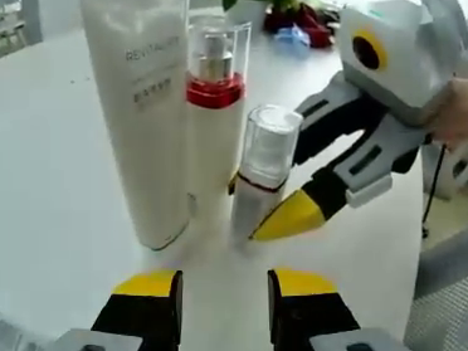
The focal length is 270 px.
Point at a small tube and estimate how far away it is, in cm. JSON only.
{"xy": [273, 125], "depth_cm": 14.1}
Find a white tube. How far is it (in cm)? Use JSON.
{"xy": [136, 29], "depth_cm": 9.2}
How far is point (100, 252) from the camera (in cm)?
19.8
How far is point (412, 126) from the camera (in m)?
0.14
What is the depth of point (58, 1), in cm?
187.3
